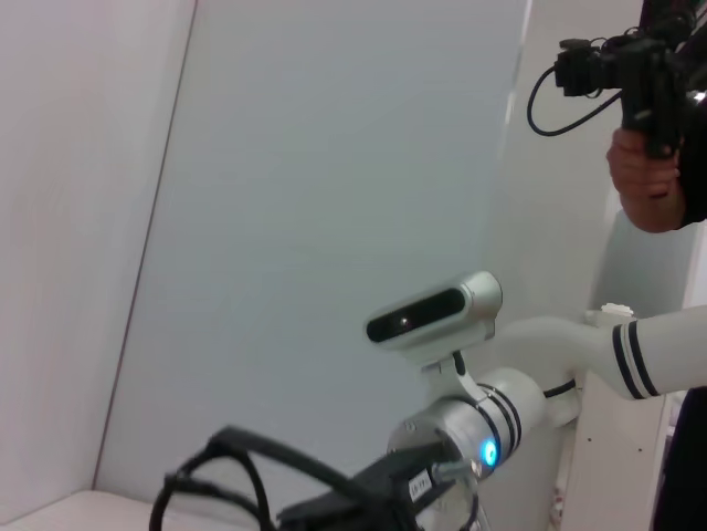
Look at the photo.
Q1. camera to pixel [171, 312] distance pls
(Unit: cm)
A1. about 78.4 cm

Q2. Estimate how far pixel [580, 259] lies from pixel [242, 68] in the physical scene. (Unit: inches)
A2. about 55.4 in

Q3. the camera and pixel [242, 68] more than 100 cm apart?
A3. no

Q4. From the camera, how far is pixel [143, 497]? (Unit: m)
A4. about 0.776 m

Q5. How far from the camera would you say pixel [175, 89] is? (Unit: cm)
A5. about 79.0 cm

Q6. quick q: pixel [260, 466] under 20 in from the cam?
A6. no

